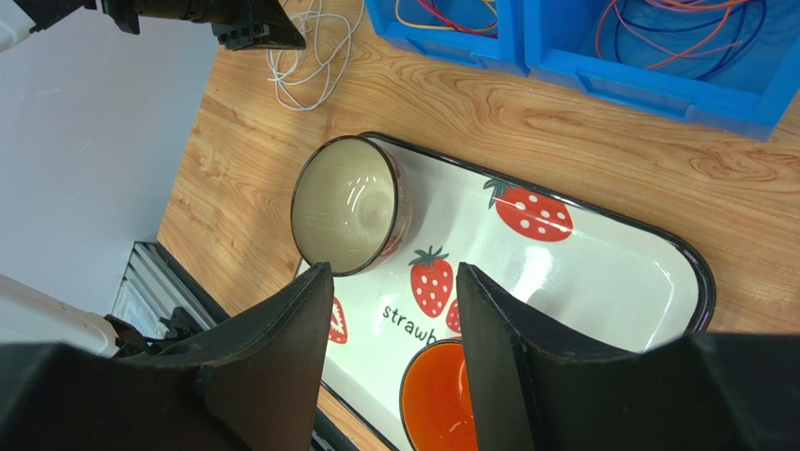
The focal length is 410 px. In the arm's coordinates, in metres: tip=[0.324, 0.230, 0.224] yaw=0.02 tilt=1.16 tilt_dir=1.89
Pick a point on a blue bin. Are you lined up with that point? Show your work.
Blue bin: pixel (737, 101)
Going straight down, the gripper lands at: (546, 283)
Error right in the picture ~ 0.124 m
Error up in the picture ~ 0.095 m
Picture right, in the arm's axes = (cos(yaw), sin(yaw)) = (cos(0.02), sin(0.02)) = (1.000, 0.020)
Picture up, in the arm's axes = (-sin(yaw), cos(yaw)) = (-0.020, 1.000)
Move = error right * picture right + error up * picture up = 0.124 * (1.000, 0.020) + 0.095 * (-0.020, 1.000) = (0.122, 0.097) m
Goal = tip + move = (0.324, 0.230) + (0.122, 0.097) = (0.446, 0.327) m
Length of the move = sqrt(0.122**2 + 0.097**2) = 0.156 m
Lined up (within 0.02 m)? 0.156 >= 0.02, so no
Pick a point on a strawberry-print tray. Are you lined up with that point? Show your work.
Strawberry-print tray: pixel (598, 268)
Going straight down, the gripper lands at: (546, 283)
Error right in the picture ~ 0.038 m
Error up in the picture ~ 0.010 m
Picture right, in the arm's axes = (cos(yaw), sin(yaw)) = (cos(0.02), sin(0.02)) = (1.000, 0.020)
Picture up, in the arm's axes = (-sin(yaw), cos(yaw)) = (-0.020, 1.000)
Move = error right * picture right + error up * picture up = 0.038 * (1.000, 0.020) + 0.010 * (-0.020, 1.000) = (0.038, 0.011) m
Goal = tip + move = (0.324, 0.230) + (0.038, 0.011) = (0.362, 0.241) m
Length of the move = sqrt(0.038**2 + 0.011**2) = 0.040 m
Lined up (within 0.02 m)? 0.040 >= 0.02, so no
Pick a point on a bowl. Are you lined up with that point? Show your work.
Bowl: pixel (351, 202)
Going straight down, the gripper lands at: (546, 283)
Error right in the picture ~ -0.185 m
Error up in the picture ~ 0.088 m
Picture right, in the arm's axes = (cos(yaw), sin(yaw)) = (cos(0.02), sin(0.02)) = (1.000, 0.020)
Picture up, in the arm's axes = (-sin(yaw), cos(yaw)) = (-0.020, 1.000)
Move = error right * picture right + error up * picture up = -0.185 * (1.000, 0.020) + 0.088 * (-0.020, 1.000) = (-0.187, 0.084) m
Goal = tip + move = (0.324, 0.230) + (-0.187, 0.084) = (0.137, 0.314) m
Length of the move = sqrt((-0.187)**2 + 0.084**2) = 0.205 m
Lined up (within 0.02 m)? 0.205 >= 0.02, so no
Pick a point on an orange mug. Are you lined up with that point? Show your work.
Orange mug: pixel (437, 418)
Going straight down, the gripper lands at: (546, 283)
Error right in the picture ~ -0.069 m
Error up in the picture ~ -0.097 m
Picture right, in the arm's axes = (cos(yaw), sin(yaw)) = (cos(0.02), sin(0.02)) = (1.000, 0.020)
Picture up, in the arm's axes = (-sin(yaw), cos(yaw)) = (-0.020, 1.000)
Move = error right * picture right + error up * picture up = -0.069 * (1.000, 0.020) + (-0.097) * (-0.020, 1.000) = (-0.067, -0.098) m
Goal = tip + move = (0.324, 0.230) + (-0.067, -0.098) = (0.257, 0.132) m
Length of the move = sqrt((-0.067)**2 + (-0.098)**2) = 0.119 m
Lined up (within 0.02 m)? 0.119 >= 0.02, so no
